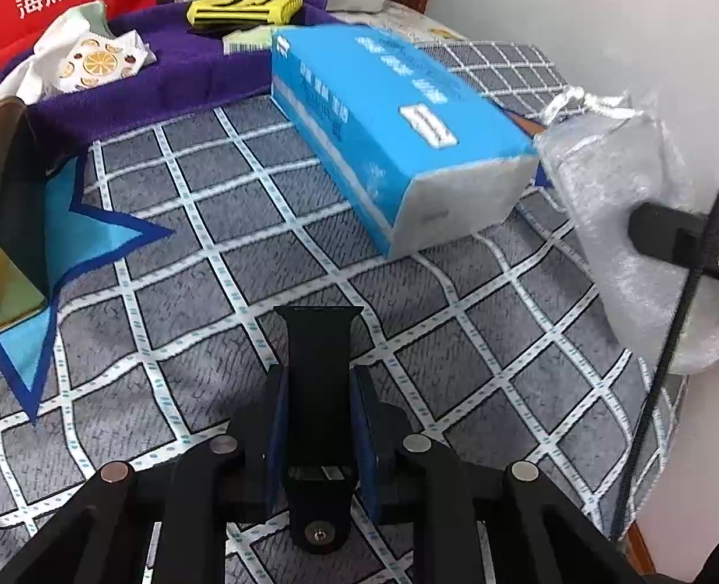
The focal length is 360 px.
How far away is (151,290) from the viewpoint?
0.135 metres

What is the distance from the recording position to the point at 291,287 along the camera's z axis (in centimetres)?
14.8

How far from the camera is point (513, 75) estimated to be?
0.328 meters

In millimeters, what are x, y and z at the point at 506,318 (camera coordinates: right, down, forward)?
(72, 13, 165)

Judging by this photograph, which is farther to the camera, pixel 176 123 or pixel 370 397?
pixel 176 123

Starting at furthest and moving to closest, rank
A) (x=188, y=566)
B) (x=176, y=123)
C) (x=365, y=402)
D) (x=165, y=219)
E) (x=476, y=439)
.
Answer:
(x=176, y=123), (x=165, y=219), (x=476, y=439), (x=365, y=402), (x=188, y=566)

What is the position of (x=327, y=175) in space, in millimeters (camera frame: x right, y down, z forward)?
(-17, -65, 193)

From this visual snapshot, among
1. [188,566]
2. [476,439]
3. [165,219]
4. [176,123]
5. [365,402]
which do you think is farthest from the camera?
[176,123]

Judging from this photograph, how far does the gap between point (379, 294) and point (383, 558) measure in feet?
0.355

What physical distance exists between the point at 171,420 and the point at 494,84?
0.391m

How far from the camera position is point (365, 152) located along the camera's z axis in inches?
5.62

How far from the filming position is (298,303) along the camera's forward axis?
0.473 ft

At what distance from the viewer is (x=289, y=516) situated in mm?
101

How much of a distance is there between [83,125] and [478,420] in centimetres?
27.3

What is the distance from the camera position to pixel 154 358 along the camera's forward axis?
4.67 inches

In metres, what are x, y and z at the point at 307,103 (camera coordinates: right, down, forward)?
(-0.026, -0.103, 0.175)

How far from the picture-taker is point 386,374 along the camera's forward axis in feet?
0.459

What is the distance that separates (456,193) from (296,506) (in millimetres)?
133

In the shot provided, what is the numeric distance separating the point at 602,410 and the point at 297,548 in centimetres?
15.1

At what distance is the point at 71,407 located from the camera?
0.100 meters

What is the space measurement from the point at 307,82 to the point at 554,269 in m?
0.171

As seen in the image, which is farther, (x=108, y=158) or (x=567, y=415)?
(x=108, y=158)

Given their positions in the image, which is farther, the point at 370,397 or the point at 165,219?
the point at 165,219
